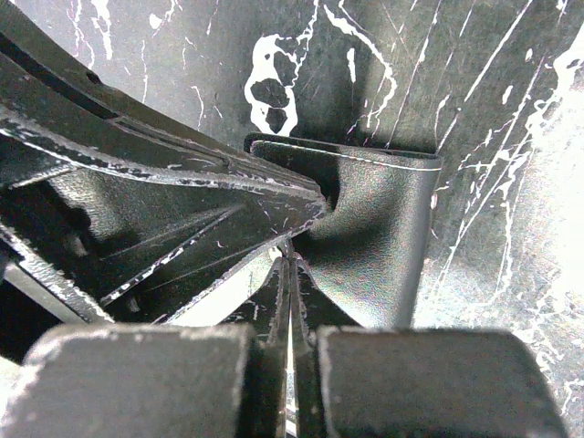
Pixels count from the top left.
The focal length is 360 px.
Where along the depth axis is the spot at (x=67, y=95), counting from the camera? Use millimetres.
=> About 83 millimetres
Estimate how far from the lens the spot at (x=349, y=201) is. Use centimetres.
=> About 14 centimetres
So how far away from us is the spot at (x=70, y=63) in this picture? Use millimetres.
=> About 90 millimetres
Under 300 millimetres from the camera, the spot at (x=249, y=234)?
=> Yes
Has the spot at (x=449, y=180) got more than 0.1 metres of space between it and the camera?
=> Yes
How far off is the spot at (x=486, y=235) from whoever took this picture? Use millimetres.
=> About 133 millimetres
